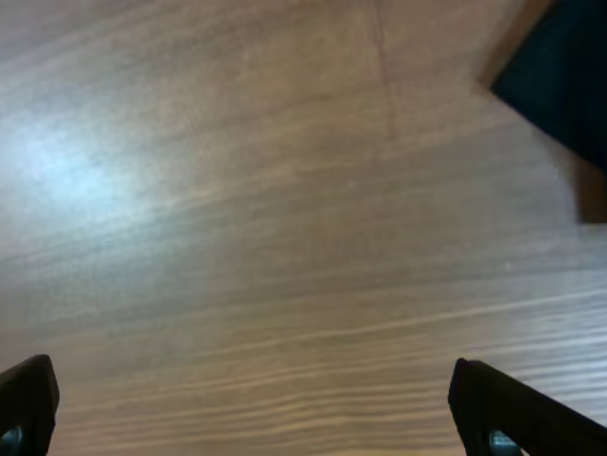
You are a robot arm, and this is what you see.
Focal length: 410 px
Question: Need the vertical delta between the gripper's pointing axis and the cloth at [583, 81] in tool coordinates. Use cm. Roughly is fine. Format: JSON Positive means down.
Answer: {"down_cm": -5}

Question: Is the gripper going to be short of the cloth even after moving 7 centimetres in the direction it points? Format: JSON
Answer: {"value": true}

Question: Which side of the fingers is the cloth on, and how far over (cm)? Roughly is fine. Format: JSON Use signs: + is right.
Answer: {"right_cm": 18}

